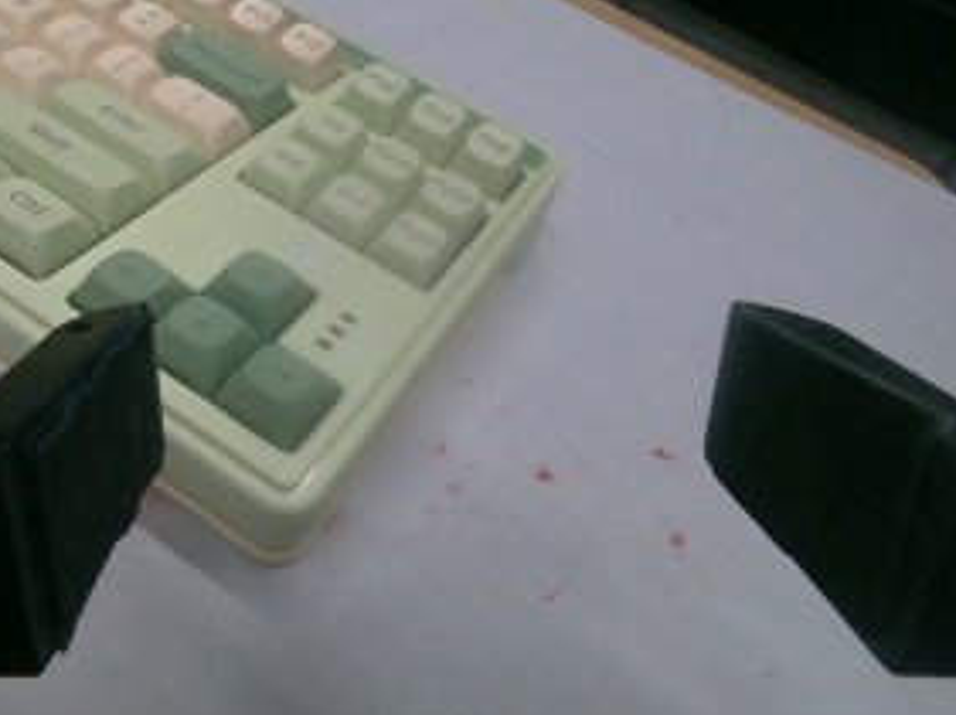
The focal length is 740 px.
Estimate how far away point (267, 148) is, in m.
0.20
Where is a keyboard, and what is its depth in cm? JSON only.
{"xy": [62, 127], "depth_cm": 17.7}
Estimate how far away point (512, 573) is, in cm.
16.5
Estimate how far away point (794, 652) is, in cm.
17.3
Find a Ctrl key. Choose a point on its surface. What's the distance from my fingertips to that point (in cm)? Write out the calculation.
Where the fingertips would meet: pixel (434, 366), depth ~ 11.2 cm
Ctrl key: pixel (25, 223), depth ~ 15.4 cm
Forward = object depth - fingertip depth = 15.4 - 11.2 = 4.2 cm
Right of the fingertips ~ -8.2 cm
Down from the fingertips ~ -2.7 cm
Straight-line distance = sqrt(forward**2 + right**2 + down**2) = sqrt(4.2**2 + (-8.2)**2 + (-2.7)**2) = 9.6 cm
